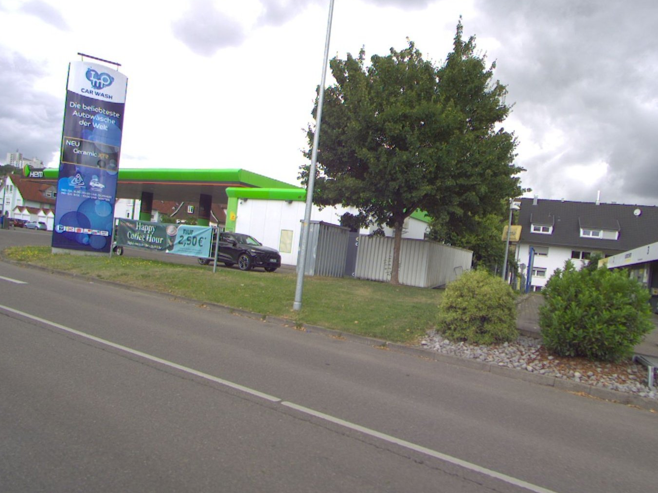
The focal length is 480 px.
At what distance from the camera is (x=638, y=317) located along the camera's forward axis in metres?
7.55

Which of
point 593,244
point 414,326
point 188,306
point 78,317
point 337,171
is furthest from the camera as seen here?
point 593,244

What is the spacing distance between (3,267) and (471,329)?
1518cm

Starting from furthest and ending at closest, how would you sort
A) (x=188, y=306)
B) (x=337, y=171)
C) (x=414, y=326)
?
(x=337, y=171), (x=188, y=306), (x=414, y=326)

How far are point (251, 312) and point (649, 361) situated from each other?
7830 mm

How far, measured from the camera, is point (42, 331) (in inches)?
298

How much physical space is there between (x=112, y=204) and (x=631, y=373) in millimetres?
19394

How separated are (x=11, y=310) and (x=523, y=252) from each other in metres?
61.0

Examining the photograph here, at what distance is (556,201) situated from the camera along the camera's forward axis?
64.7m

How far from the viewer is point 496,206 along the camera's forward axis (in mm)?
14889

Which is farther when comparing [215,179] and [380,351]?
[215,179]

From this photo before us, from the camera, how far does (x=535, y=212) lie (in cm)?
6407

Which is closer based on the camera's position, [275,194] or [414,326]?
[414,326]

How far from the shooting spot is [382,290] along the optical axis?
47.9 ft

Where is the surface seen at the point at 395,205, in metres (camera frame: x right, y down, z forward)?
(2.16, -1.25, 15.41)

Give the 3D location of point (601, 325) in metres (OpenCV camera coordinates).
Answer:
(4.34, 1.20, 7.31)

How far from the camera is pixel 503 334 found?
8724 millimetres

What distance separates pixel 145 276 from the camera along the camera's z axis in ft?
47.5

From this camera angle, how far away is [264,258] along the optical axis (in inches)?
852

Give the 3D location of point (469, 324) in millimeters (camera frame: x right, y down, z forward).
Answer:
(2676, 1422, 8896)

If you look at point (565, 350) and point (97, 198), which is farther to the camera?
point (97, 198)

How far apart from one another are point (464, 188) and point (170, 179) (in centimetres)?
2414

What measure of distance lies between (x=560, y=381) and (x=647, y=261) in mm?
20366
